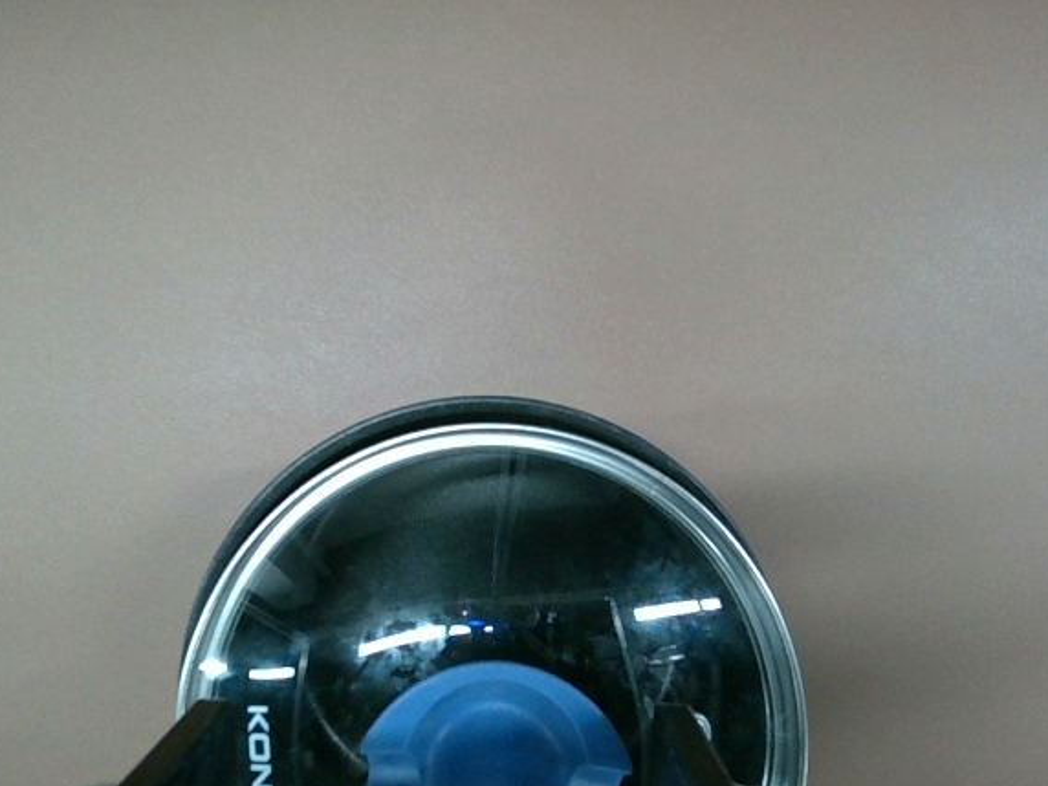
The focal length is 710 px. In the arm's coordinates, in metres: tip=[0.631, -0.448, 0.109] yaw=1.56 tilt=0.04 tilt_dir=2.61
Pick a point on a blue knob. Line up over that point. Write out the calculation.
Blue knob: pixel (497, 779)
Spot straight below the gripper: (446, 716)
Error right in the image ≈ 0.011 m
Error up in the image ≈ -0.005 m
Image right, in the arm's axes = (cos(yaw), sin(yaw)) = (cos(1.56), sin(1.56)) = (0.011, 1.000)
Image up, in the arm's axes = (-sin(yaw), cos(yaw)) = (-1.000, 0.011)
Move = error right × image right + error up × image up = 0.011 × (0.011, 1.000) + (-0.005) × (-1.000, 0.011) = (0.005, 0.011) m
Target = tip + move = (0.631, -0.448) + (0.005, 0.011) = (0.636, -0.437) m
Length of the move = √(0.005² + 0.011²) = 0.012 m
Lined up before moving (within 0.02 m)? 0.012 < 0.02, so yes
